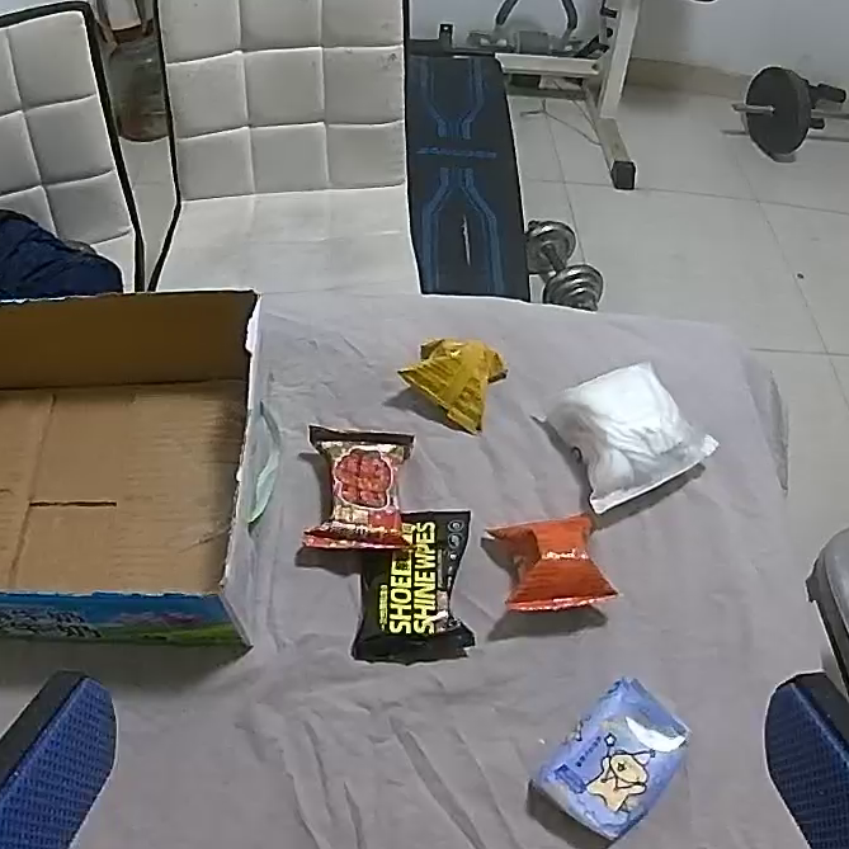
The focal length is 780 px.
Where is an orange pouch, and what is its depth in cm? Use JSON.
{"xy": [555, 564], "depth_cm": 57.0}
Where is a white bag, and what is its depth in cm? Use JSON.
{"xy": [631, 437], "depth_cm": 65.3}
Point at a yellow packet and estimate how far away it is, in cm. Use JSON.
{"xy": [456, 376], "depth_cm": 66.4}
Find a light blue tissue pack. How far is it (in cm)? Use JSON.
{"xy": [612, 763], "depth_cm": 50.7}
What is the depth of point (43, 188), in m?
1.015
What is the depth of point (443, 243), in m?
1.627
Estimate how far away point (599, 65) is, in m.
2.044
